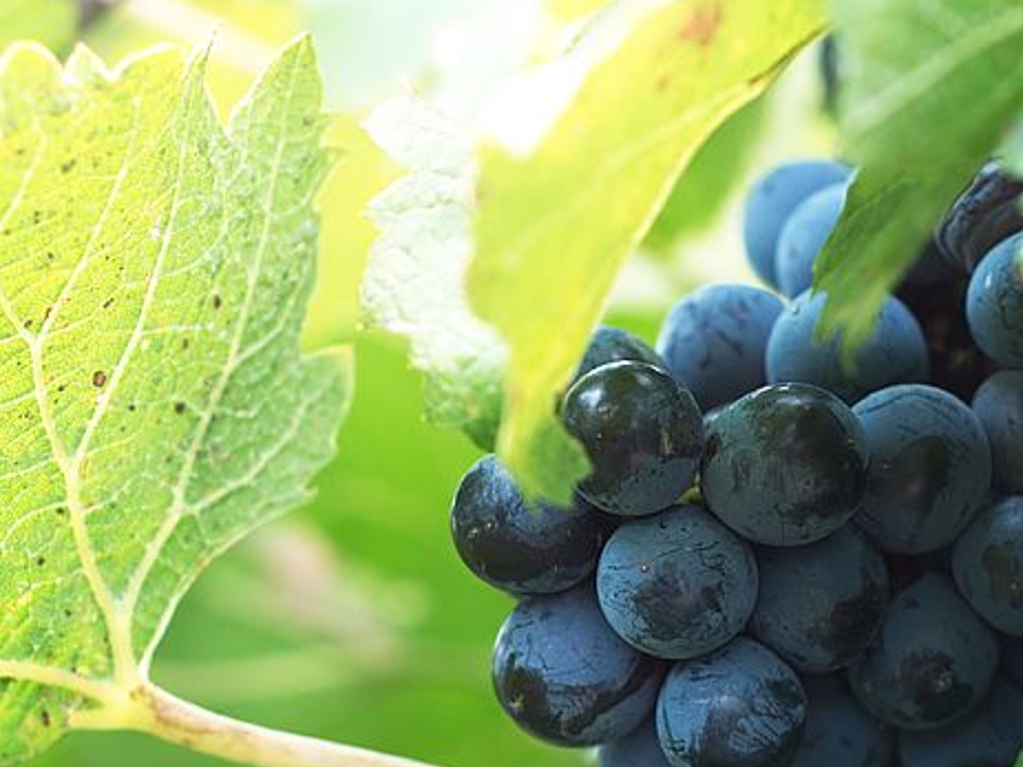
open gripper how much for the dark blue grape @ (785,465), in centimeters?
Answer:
1.4 cm
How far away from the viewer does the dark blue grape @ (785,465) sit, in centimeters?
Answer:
23.9 cm
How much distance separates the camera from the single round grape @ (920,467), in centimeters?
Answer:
24.4 cm
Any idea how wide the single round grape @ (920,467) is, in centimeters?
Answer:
1.4 cm
